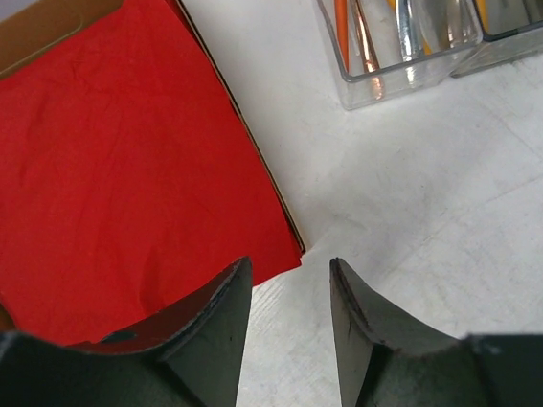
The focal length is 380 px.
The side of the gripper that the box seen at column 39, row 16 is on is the left.
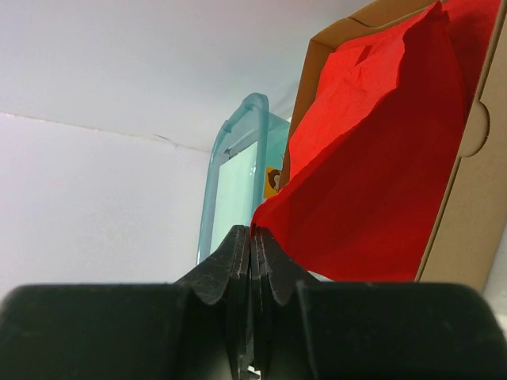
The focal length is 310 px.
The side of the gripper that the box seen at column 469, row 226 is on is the right.
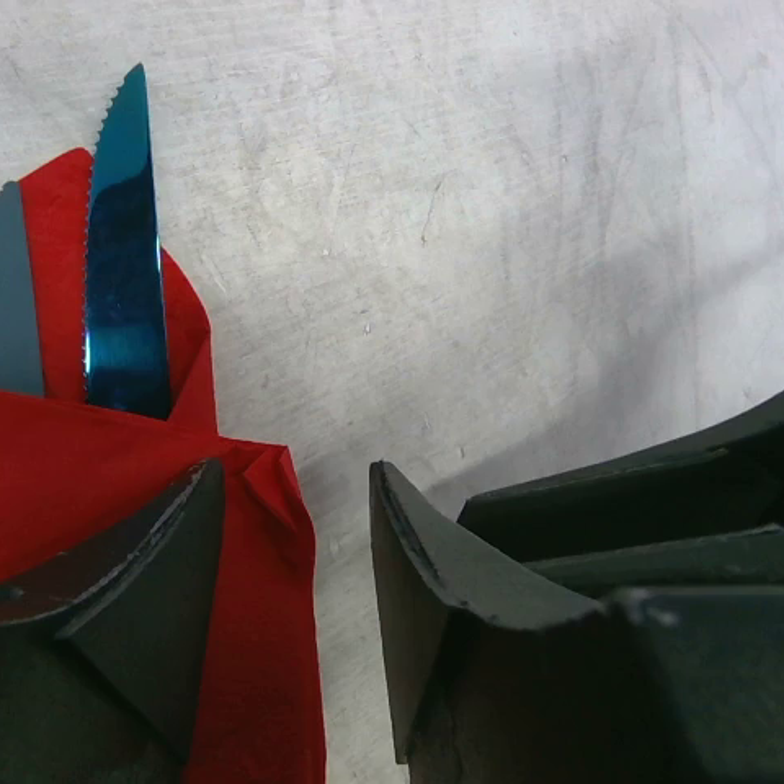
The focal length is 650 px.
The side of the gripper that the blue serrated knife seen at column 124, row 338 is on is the left.
